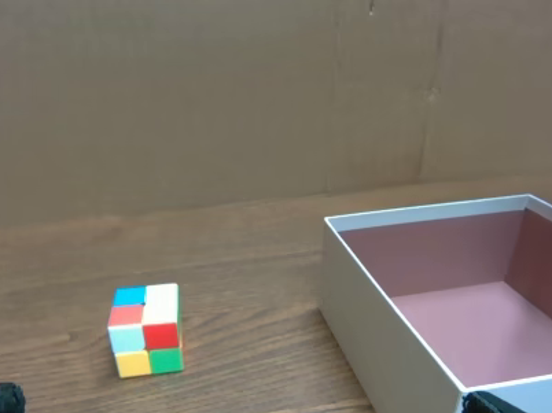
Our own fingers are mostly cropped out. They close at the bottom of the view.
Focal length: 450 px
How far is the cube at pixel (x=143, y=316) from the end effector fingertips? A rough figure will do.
The fingertips are 9 inches from the cube at pixel (x=143, y=316).
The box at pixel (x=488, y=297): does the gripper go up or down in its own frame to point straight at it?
In the gripper frame, the vertical direction toward the box at pixel (x=488, y=297) is down.
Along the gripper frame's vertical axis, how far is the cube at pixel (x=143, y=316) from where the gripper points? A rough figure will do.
The up/down move of the end effector in its own frame that lines it up with the cube at pixel (x=143, y=316) is 4 inches down.
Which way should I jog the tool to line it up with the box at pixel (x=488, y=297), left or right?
Hmm, right.
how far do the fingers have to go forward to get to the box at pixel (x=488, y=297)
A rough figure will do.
Close to 11 inches.
